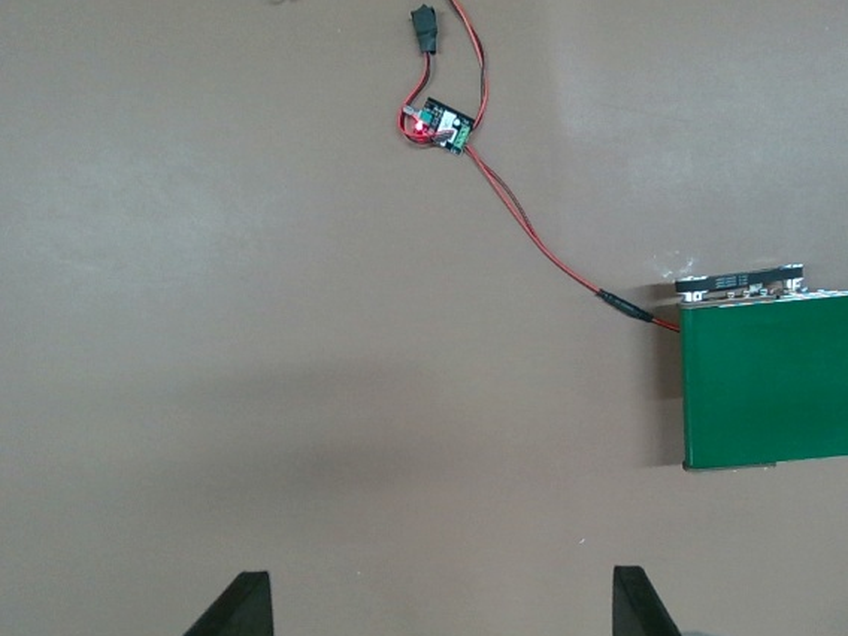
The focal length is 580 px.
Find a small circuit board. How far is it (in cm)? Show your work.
Pixel: (442, 121)
Opposite edges: (417, 113), (466, 138)
Apparent size = √((466 − 417)² + (138 − 113)²) = 55 px
Real size ≈ 5.1 cm
Depth = focal length × real size / apparent size = 580 × 5.1 / 55 = 53.8 cm
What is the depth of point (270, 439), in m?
0.613
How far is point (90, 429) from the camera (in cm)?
61.8
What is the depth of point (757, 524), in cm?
61.4
